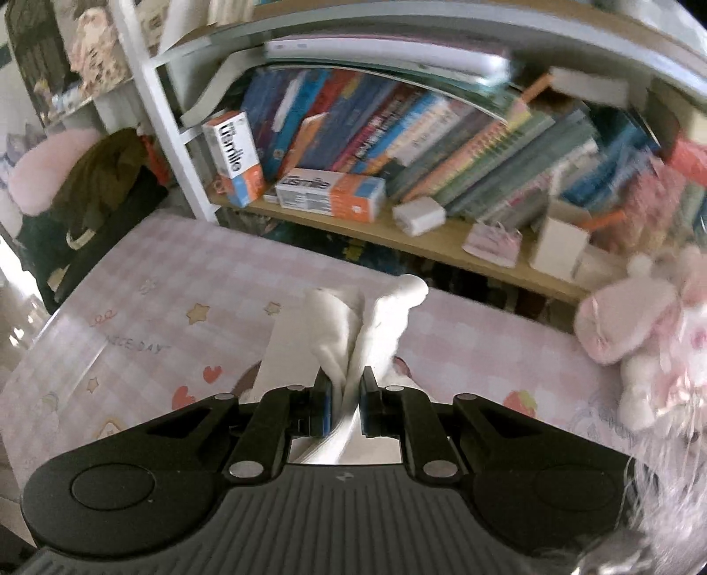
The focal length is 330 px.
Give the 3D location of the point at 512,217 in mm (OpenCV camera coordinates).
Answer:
(204, -91, 351)

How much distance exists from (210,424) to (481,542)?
0.202ft

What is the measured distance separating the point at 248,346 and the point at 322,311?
9.29 inches

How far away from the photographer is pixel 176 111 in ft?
1.44

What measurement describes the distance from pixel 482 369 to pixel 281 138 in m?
0.41

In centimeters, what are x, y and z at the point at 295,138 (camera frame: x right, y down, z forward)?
(-6.6, -22.1, 43.3)

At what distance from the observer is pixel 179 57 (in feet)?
1.26

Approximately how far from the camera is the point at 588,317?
273mm

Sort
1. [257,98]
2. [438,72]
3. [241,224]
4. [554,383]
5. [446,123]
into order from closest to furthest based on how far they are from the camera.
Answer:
[438,72] → [554,383] → [446,123] → [257,98] → [241,224]

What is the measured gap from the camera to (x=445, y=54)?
0.20 m

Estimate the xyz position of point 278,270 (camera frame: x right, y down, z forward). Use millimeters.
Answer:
(-84, -29, 429)

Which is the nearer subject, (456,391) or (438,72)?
(438,72)

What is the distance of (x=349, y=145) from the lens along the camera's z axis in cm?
40.1

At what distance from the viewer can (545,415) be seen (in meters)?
0.26

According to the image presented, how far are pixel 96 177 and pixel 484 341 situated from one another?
0.70 m

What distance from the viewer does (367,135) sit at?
37.6cm

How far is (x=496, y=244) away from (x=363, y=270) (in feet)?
0.55

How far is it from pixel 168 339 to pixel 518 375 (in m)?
0.40

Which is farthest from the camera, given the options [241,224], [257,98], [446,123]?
[241,224]

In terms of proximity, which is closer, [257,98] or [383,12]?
[383,12]

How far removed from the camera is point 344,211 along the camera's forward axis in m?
0.42

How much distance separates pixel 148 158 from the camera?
539 millimetres

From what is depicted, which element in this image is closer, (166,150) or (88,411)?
(88,411)
